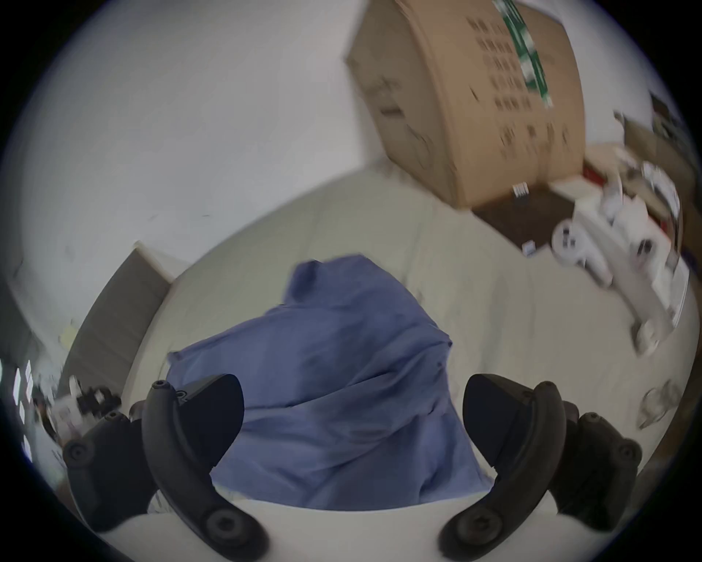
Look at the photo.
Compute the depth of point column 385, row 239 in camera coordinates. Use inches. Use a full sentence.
Point column 385, row 239 appears at a camera distance of 16.6in.
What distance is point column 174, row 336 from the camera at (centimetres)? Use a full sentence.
The camera sees point column 174, row 336 at a depth of 53.6cm.
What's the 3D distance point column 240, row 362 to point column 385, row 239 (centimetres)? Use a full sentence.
distance from point column 240, row 362 to point column 385, row 239 is roughly 37.4cm
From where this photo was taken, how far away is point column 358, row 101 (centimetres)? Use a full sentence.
Seen from the camera, point column 358, row 101 lies at a depth of 65.5cm.
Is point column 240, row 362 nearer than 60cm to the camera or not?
yes
